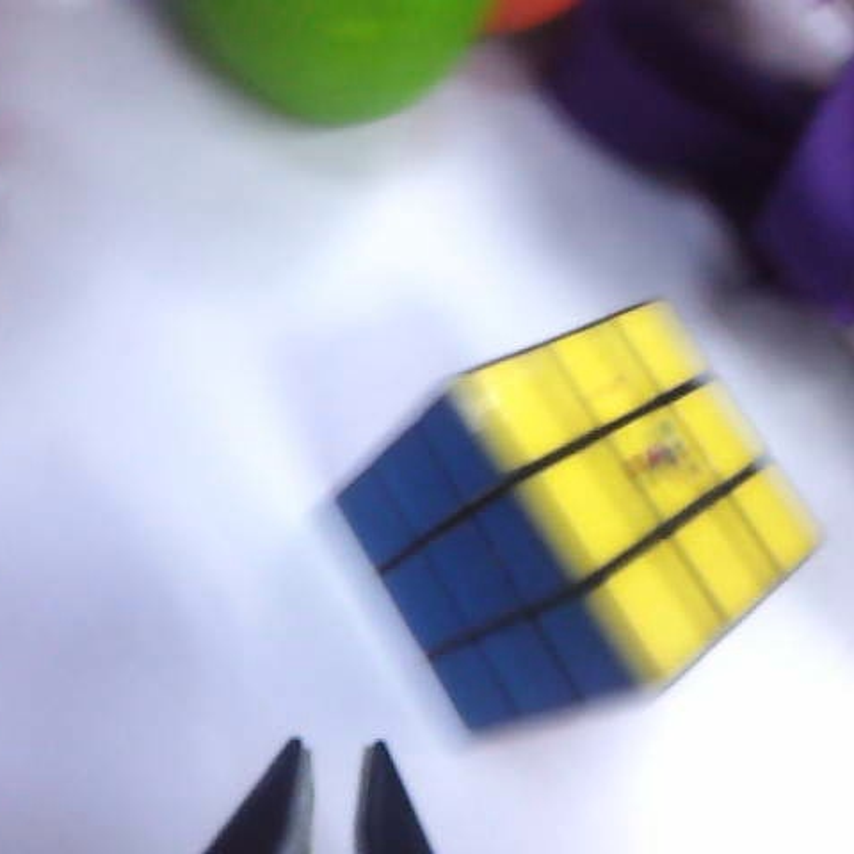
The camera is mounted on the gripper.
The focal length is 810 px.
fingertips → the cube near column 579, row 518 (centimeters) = 5.1
